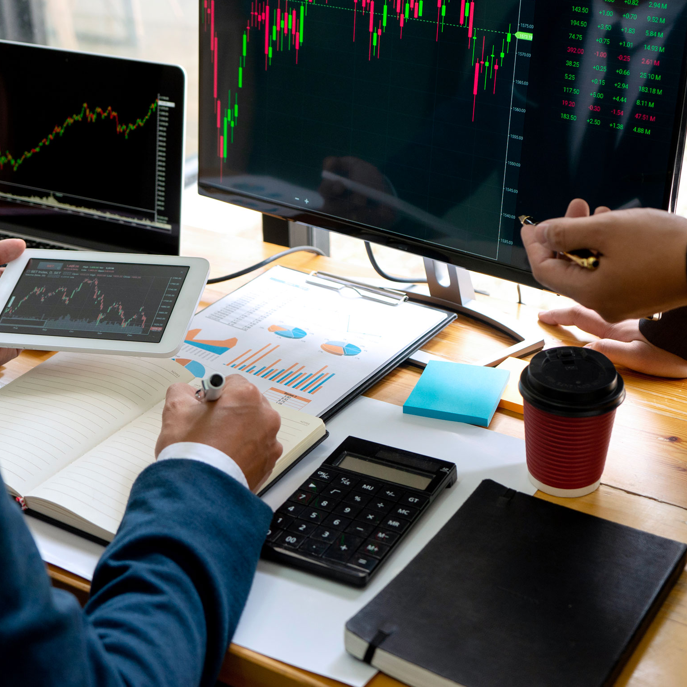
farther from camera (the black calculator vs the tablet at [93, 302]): tablet
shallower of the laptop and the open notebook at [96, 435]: open notebook
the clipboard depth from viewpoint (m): 1.112
